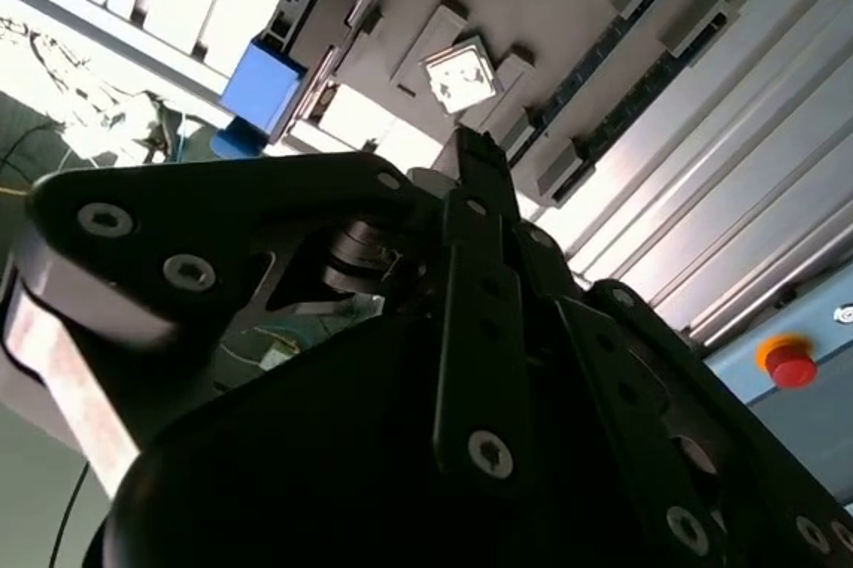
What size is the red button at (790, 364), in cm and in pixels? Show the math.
True span ≈ 2.9 cm
Endpoints: (781, 347), (801, 386)
Span in the image = √((801 - 781)² + (386 - 347)²) = 44 px
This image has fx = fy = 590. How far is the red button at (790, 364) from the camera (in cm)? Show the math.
Depth = focal length × true span / span in the image = 590 × 2.9 / 44 = 38.9 cm
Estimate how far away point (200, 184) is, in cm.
9.2
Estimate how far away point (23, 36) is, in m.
1.23
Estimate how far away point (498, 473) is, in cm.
6.5
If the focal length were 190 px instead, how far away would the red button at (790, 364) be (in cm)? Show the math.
Depth = focal length × true span / span in the image = 190 × 2.9 / 44 = 12.5 cm
